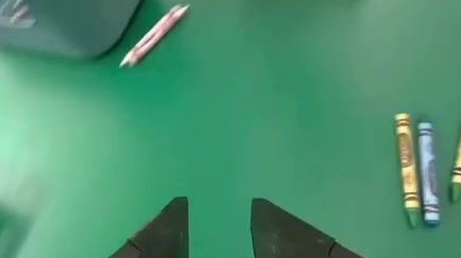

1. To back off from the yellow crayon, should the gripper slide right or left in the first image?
left
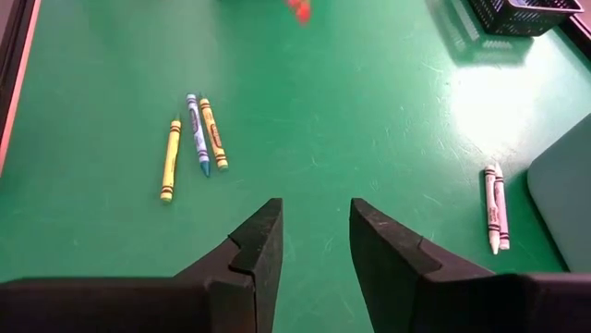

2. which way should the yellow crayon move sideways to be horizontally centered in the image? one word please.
right
